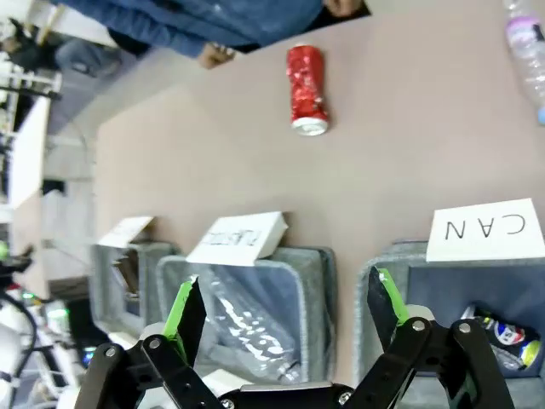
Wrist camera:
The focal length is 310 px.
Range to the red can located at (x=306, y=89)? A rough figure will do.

The red can located at (x=306, y=89) sits about 16 in away.

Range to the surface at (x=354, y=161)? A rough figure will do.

The surface at (x=354, y=161) sits about 17 in away.

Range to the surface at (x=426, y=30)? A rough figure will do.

The surface at (x=426, y=30) sits about 14 in away.

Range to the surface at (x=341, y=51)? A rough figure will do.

The surface at (x=341, y=51) sits about 17 in away.

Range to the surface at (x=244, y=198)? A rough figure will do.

The surface at (x=244, y=198) sits about 21 in away.

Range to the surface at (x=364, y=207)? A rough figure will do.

The surface at (x=364, y=207) sits about 16 in away.

